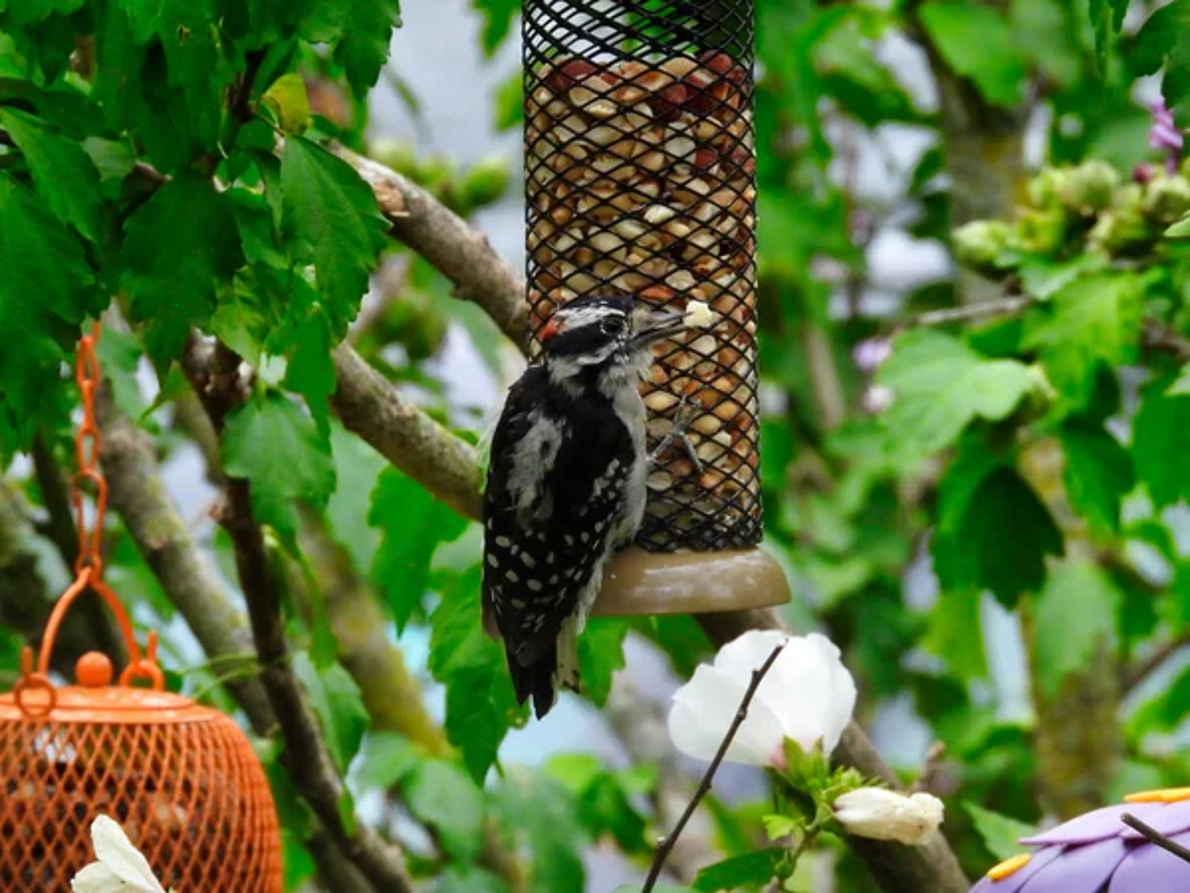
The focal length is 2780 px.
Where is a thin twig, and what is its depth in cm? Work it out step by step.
Pixel: (709, 770)
Endpoints: (643, 892), (782, 643)
Size in pixels = √((782 − 643)² + (892 − 643)²) = 285 px
True size ≈ 8.9 cm
Depth = focal length × true size / size in pixels = 2780 × 8.9 / 285 = 86.8 cm
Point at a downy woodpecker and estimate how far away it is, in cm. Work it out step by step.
Pixel: (568, 485)
Endpoints: (520, 699), (607, 298)
Size in pixels = √((607 − 520)² + (699 − 298)²) = 410 px
True size ≈ 15.2 cm
Depth = focal length × true size / size in pixels = 2780 × 15.2 / 410 = 103.1 cm
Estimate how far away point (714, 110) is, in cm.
108.6
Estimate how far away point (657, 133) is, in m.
1.08
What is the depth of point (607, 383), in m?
1.03
